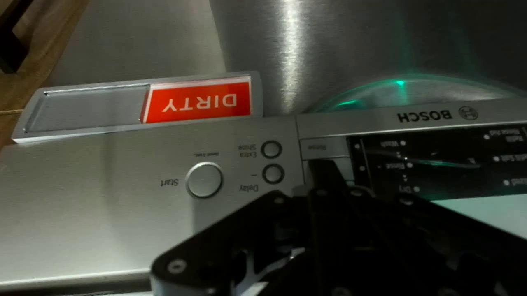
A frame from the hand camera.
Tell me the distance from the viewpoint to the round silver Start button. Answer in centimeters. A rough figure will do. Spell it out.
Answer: Eighteen centimetres.
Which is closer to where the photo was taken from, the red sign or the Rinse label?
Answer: The Rinse label.
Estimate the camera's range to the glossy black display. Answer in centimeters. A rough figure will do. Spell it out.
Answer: Eighteen centimetres.
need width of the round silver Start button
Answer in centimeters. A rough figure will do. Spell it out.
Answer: Two centimetres.
